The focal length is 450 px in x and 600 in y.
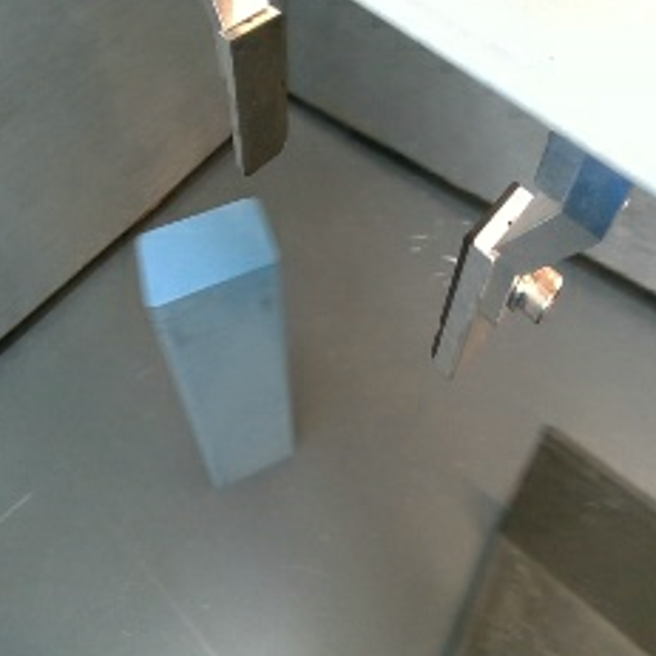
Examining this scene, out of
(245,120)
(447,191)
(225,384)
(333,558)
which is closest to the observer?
(245,120)

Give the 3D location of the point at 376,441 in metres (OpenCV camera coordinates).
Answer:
(0.024, 0.042, 0.220)

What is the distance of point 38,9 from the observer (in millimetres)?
252

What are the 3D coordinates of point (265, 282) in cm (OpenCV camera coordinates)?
(-2.0, -1.1, 14.3)

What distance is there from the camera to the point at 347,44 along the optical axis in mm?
333

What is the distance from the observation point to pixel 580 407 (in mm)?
230

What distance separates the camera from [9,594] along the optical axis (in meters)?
0.185

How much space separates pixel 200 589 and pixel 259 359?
83 mm

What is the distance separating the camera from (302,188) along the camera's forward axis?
31.2cm

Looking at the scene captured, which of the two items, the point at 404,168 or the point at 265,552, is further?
the point at 404,168

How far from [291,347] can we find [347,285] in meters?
0.048

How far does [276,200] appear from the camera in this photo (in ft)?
1.006

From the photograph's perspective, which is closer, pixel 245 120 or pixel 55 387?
pixel 245 120

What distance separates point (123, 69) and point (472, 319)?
10.47 inches

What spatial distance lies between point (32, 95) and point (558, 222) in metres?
0.282

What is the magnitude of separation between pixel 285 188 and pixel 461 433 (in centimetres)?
17.3

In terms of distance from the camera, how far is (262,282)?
5.59 inches

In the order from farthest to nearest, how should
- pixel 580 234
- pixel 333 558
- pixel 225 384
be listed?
pixel 333 558 → pixel 225 384 → pixel 580 234

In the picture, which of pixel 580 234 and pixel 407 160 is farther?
pixel 407 160

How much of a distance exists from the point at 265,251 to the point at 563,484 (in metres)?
0.138

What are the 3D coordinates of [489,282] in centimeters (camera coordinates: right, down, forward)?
(3.9, -0.8, 10.8)

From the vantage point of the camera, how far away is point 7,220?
241 millimetres

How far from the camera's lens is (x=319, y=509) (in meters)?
0.204
